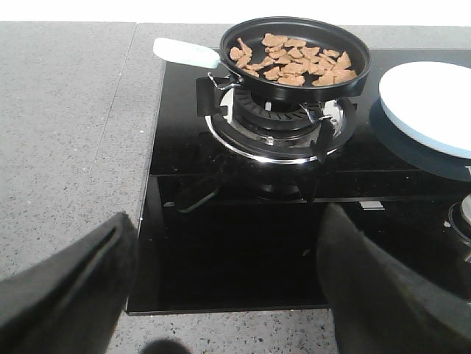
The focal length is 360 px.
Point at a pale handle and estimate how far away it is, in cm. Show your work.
Position in the image: (188, 54)
Endpoints: (153, 47), (219, 60)
Apparent span = √((219 - 153)² + (60 - 47)²) = 67 px
Physical span ≈ 6.3 cm
Distance = focal length × physical span / apparent span = 360 × 6.3 / 67 = 33.9 cm
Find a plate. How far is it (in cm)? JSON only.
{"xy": [430, 102], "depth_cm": 48.1}
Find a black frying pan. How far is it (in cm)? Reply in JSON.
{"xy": [294, 54], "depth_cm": 41.3}
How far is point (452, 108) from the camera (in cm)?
47.3
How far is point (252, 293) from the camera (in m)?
0.287
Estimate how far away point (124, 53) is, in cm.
55.7
